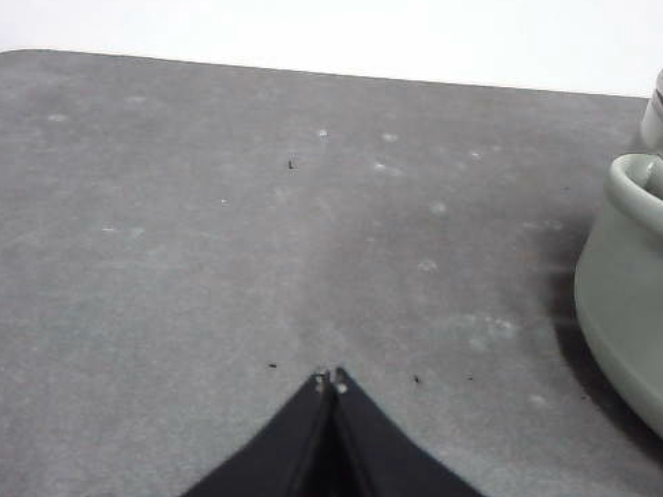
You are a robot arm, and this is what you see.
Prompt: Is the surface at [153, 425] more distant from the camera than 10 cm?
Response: Yep

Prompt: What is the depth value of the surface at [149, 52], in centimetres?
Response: 73

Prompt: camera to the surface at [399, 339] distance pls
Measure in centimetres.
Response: 33

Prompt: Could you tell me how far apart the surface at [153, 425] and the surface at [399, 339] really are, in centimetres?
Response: 13

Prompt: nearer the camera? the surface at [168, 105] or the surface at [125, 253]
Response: surface at [125, 253]

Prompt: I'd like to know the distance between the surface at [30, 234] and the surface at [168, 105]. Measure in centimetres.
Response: 26

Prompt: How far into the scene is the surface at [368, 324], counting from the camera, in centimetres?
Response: 34

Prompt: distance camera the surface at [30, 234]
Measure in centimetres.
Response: 39

